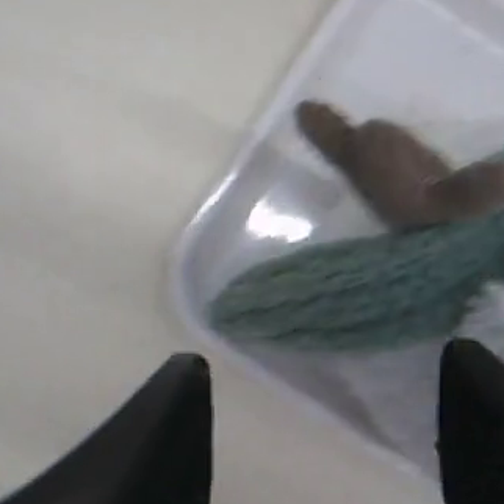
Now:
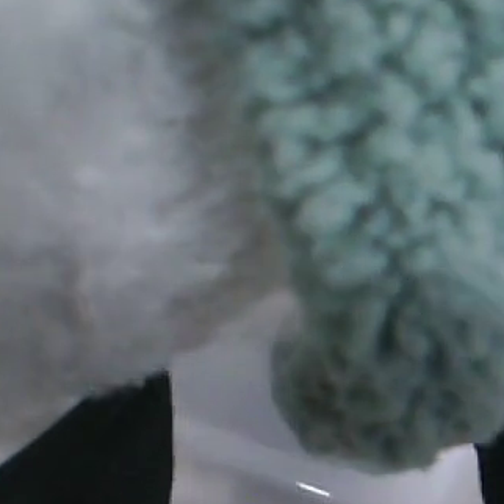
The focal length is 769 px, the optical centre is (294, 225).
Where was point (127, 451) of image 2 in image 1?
on the gripper
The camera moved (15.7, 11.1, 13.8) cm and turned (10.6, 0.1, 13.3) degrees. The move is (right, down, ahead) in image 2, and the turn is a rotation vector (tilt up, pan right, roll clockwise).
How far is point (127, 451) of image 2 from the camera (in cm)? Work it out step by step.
In image 1: it moves with the camera, so can't triangulate
Depth ≈ 9.4 cm
